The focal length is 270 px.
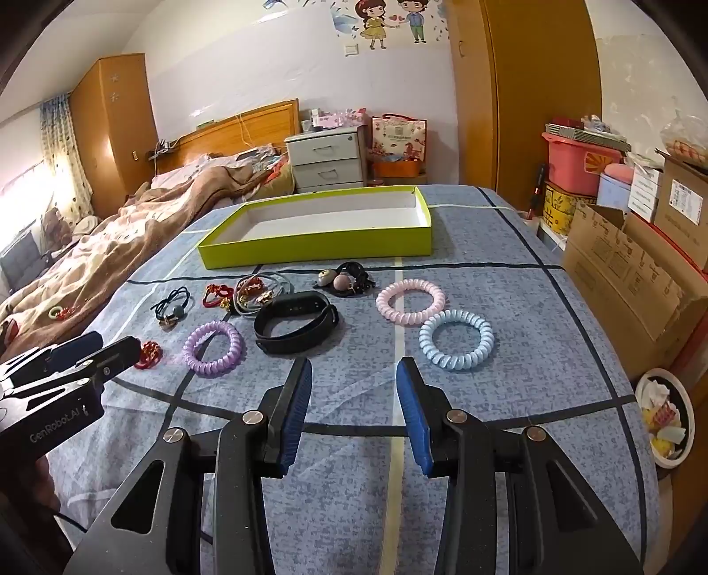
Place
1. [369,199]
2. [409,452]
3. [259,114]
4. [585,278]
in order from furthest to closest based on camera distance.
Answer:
[259,114] → [585,278] → [369,199] → [409,452]

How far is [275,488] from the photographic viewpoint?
113 millimetres

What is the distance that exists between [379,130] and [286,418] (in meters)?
1.738

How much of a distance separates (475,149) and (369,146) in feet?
2.221

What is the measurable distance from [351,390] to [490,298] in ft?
0.458

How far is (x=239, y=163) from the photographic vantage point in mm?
1402

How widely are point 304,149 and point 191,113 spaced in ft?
4.439

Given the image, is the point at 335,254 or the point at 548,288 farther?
the point at 335,254

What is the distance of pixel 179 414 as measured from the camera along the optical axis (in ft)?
0.491

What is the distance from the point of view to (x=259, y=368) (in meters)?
0.183

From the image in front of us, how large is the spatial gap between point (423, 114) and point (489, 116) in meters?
0.789

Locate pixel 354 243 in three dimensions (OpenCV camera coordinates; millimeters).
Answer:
(2, -55, 273)

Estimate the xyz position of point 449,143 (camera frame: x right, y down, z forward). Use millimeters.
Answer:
(652, -1032, 1530)

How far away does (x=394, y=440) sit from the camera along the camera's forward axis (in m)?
0.131

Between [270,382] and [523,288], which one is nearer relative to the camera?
[270,382]

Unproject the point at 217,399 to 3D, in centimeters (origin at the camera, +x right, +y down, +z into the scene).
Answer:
(-9.2, 6.9, 16.0)

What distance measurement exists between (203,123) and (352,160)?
4.707ft

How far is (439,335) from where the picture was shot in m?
0.188

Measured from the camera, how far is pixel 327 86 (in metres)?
1.417

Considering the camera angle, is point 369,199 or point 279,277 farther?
point 369,199

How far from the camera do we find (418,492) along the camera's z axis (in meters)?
0.105

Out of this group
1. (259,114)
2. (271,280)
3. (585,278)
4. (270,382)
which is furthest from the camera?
(259,114)

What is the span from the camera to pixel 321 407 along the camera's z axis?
153mm
